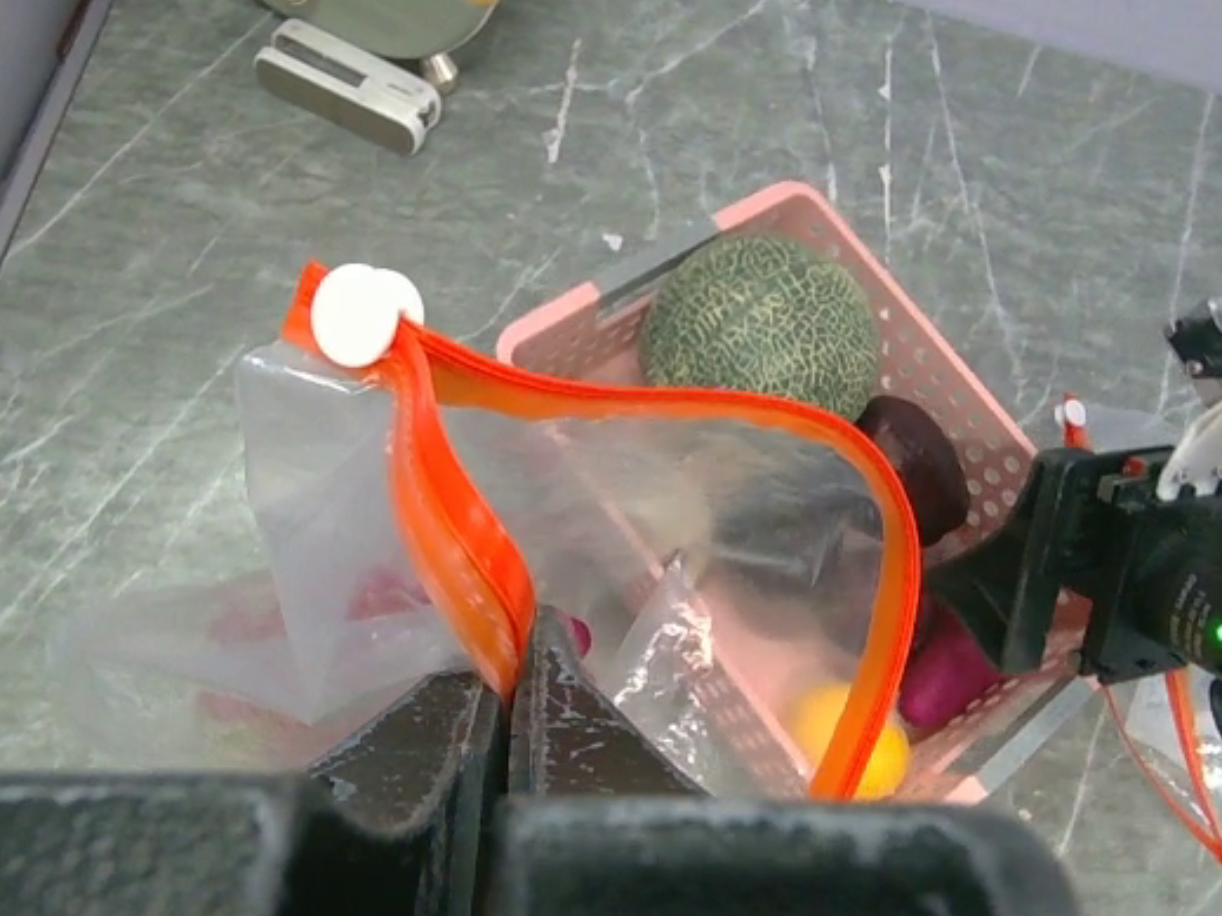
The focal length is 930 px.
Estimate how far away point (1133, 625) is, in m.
0.366
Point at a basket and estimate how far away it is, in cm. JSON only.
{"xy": [582, 333], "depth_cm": 44.7}
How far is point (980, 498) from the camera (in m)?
0.458
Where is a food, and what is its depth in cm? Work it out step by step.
Location: (761, 316)
Endpoints: (656, 299), (878, 340)
Size in pixels = √((878 − 656)² + (340 − 299)²) = 226 px
Physical size ≈ 10.9 cm
Distance = focal length × physical size / size in pixels = 930 × 10.9 / 226 = 44.9 cm
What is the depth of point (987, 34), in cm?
68.6
